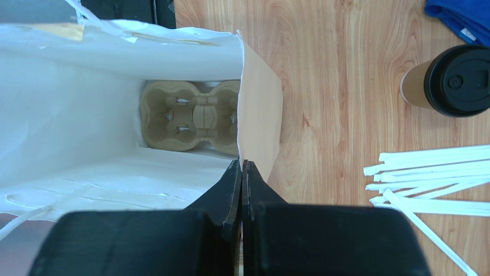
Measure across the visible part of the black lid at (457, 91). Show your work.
Physical size ≈ 8.6 cm
Endpoints: (457, 46), (457, 116)
Size in pixels = 116 − 46 = 70 px
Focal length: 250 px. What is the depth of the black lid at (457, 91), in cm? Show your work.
Depth = focal length × physical size ÷ size in pixels = 250 × 8.6 ÷ 70 = 30.7 cm
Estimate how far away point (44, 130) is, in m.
0.252
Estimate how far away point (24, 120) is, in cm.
23.5
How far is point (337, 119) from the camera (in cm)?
41.0
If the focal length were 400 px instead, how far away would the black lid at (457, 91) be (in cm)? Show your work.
Depth = focal length × physical size ÷ size in pixels = 400 × 8.6 ÷ 70 = 49.1 cm
